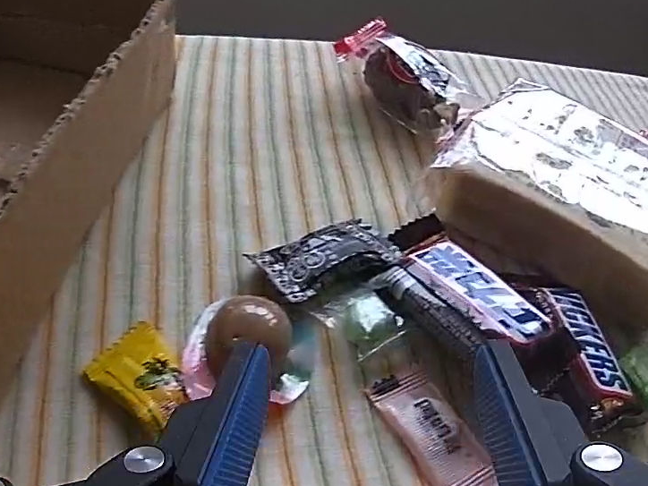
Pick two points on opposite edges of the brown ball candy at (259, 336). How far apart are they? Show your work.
Actual size: about 2.6 cm
Endpoints: (205, 336), (292, 336)
Apparent size = 292 - 205 = 87 px
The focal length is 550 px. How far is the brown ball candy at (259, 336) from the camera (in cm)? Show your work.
Depth = focal length * actual size / apparent size = 550 * 2.6 / 87 = 16.4 cm
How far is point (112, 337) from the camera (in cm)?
16.0
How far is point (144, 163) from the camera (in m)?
0.213
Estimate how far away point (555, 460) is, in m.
0.077
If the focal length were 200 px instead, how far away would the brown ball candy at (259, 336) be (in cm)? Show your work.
Depth = focal length * actual size / apparent size = 200 * 2.6 / 87 = 6.0 cm
